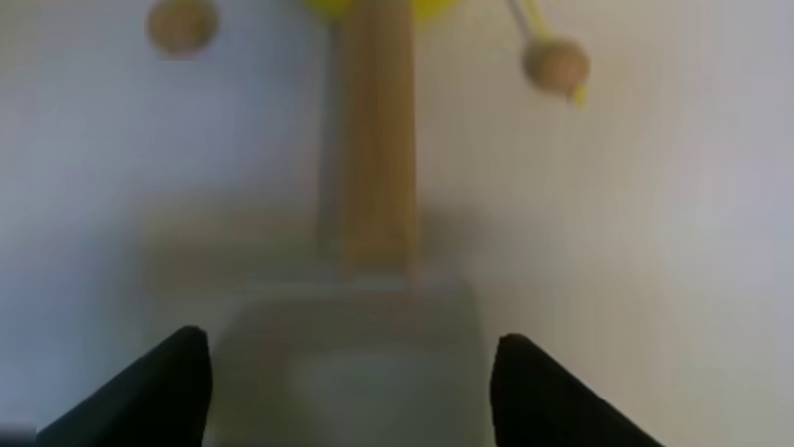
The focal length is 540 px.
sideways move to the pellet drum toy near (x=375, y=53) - 0.4 cm right
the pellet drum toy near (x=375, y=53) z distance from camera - 11.4 cm
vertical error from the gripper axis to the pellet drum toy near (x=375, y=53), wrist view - 4.2 cm up
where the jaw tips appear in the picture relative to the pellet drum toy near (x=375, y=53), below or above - below
